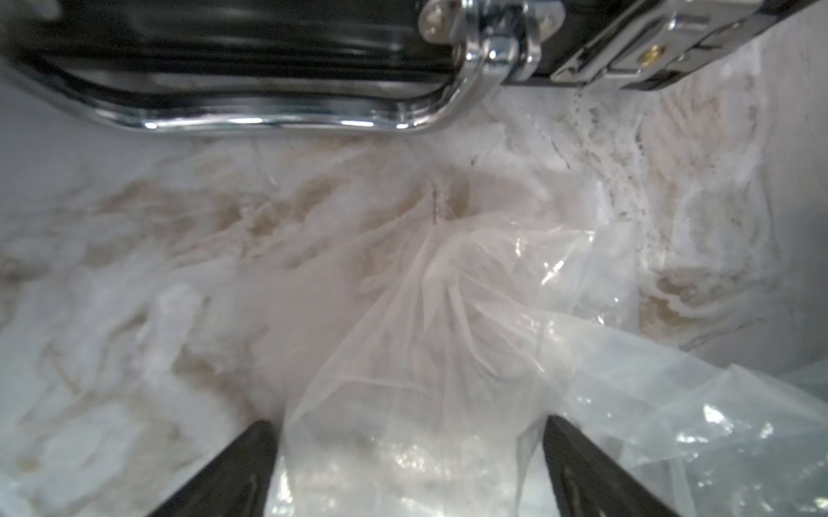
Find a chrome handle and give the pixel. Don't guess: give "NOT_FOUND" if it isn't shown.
(269, 116)
